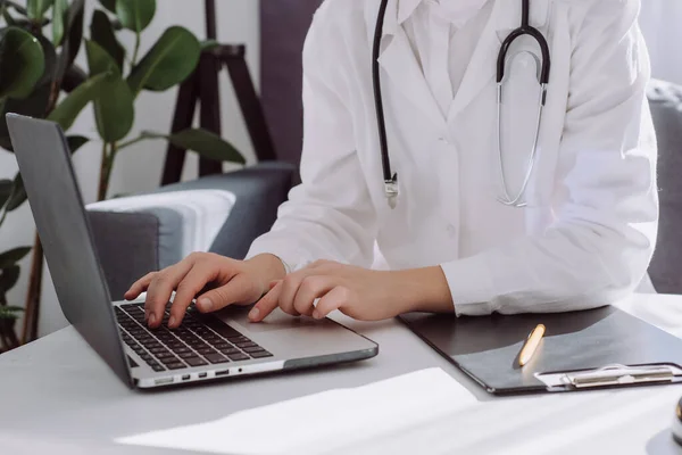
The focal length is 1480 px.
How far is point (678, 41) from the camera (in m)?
2.368
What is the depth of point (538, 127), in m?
1.655
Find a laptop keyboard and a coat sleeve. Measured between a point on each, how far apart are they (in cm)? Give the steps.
Laptop keyboard: pixel (184, 340), depth ≈ 129.3 cm
Coat sleeve: pixel (324, 170), depth ≈ 178.5 cm
Gap across the image ≈ 20.5 cm
Depth gap = 178.5 − 129.3 = 49.2 cm
Distance = √(gap across the image² + depth gap²) = √(20.5² + 49.2²) = 53.3 cm
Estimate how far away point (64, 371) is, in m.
1.267
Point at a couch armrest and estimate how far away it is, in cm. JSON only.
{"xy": [188, 222], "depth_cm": 216.6}
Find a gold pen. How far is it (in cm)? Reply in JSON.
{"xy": [531, 345], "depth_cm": 128.4}
